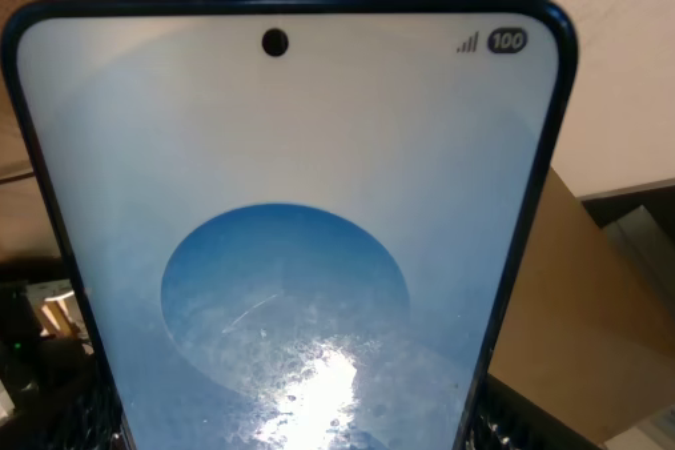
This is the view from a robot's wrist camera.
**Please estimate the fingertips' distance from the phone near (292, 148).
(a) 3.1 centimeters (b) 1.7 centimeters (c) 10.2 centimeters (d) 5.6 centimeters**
(d) 5.6 centimeters

